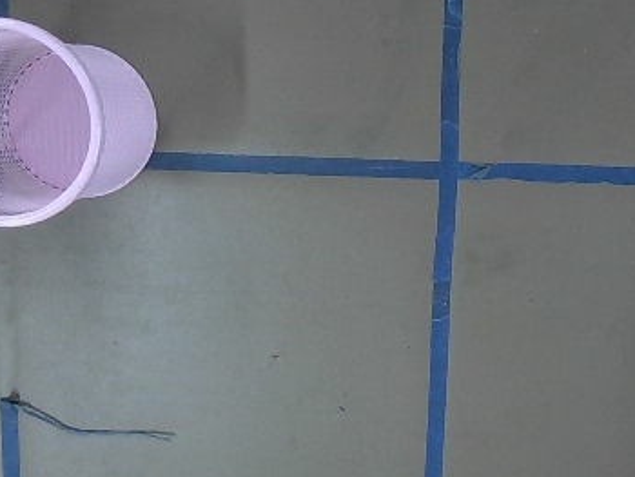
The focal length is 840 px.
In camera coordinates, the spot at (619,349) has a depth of 0.468 m.
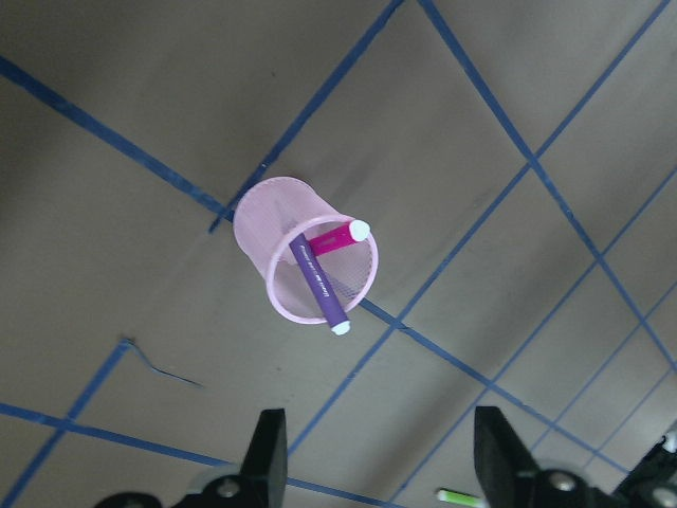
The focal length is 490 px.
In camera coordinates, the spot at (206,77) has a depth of 0.357 m.
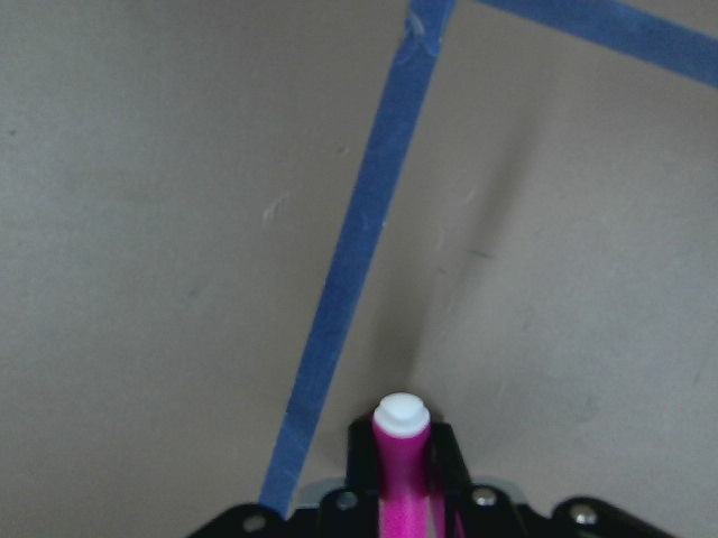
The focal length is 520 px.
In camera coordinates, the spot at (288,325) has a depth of 0.142 m.
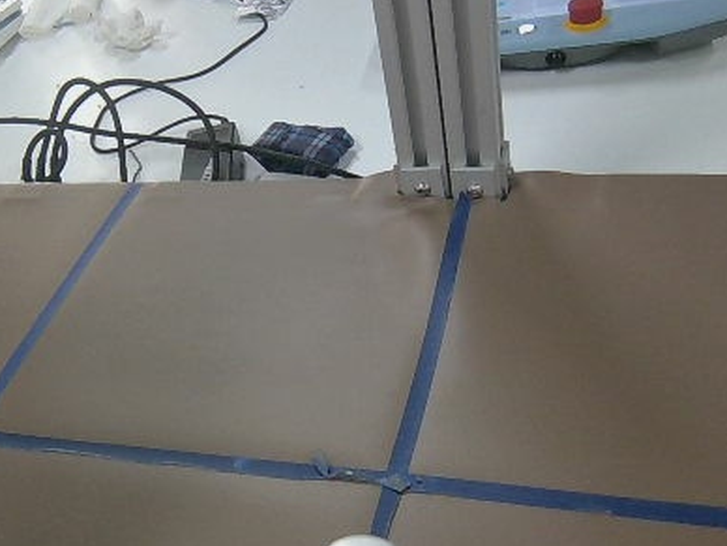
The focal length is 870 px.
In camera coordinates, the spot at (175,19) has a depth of 1.041 m.
